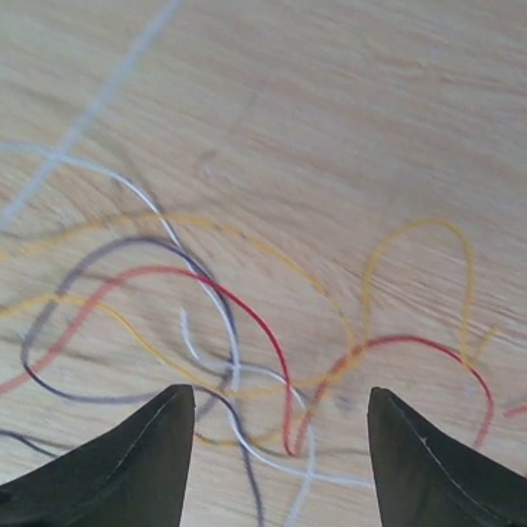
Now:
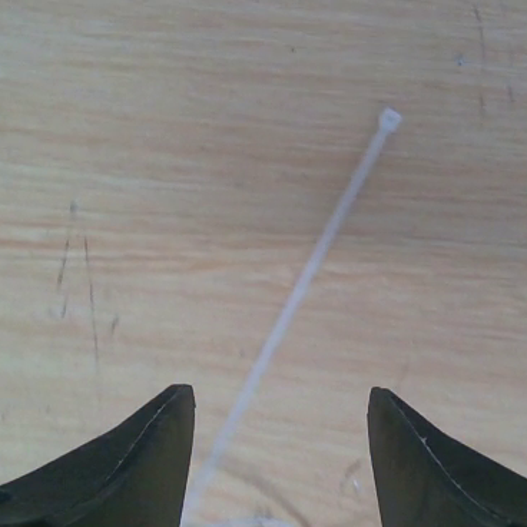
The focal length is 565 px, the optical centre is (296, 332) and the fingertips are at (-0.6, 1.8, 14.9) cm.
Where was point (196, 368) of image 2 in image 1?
[84, 38]
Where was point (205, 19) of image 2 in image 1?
out of view
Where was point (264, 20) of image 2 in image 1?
out of view
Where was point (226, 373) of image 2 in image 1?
[109, 45]
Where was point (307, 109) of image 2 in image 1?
out of view
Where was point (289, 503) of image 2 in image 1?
[145, 178]
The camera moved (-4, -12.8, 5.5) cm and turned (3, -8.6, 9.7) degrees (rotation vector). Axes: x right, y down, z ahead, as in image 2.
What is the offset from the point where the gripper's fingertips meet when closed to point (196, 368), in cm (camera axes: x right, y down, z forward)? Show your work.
Match in image 1: (84, 38)
Lens distortion: small
Corrected for the turn = (84, 38) rotated by (-3, 8.6, -9.7) degrees = (140, 117)
Parallax in y = 117 - 368 = -251 px
Pixels from centre = 117 - 332 = -215 px
Depth = (focal length * move down - pixels from centre * move ahead) / parallax = (565 * (-12.8) - (-215) * 5.5) / (-251) = (-7232 - (-1182.5)) / (-251) = -6049.5 / (-251) = 24.1 cm
Right of the camera = (x - centre x) * depth / focal length = (196 - 296) * 24.1 / 565 = -4.3 cm
Down from the camera = (y - centre y) * depth / focal length = (368 - 332) * 24.1 / 565 = 1.5 cm
Offset = (right, down, depth) - fingertips = (-4.3, 1.5, 24.1) - (-0.6, 1.8, 14.9) = (-3.7, -0.3, 9.2) cm
Is that point where the fingertips would close? no
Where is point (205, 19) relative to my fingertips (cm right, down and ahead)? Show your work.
Match in image 1: out of view, so can't triangulate
Estimated depth ≈ 22.7 cm
Right of the camera ≈ -3.7 cm
Down from the camera ≈ -12.8 cm
Offset = (right, down, depth) - fingertips = (-3.7, -12.8, 22.7) - (-0.6, 1.8, 14.9) = (-3.1, -14.6, 7.8) cm
Is that point where the fingertips would close? no
